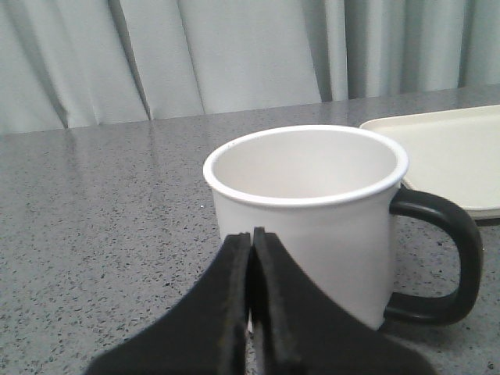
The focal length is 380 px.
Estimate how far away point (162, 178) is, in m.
0.40
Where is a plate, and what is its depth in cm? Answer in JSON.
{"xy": [445, 152], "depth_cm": 37.2}
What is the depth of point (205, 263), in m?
0.25
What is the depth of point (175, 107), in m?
0.61
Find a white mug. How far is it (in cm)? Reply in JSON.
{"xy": [312, 226], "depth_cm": 14.5}
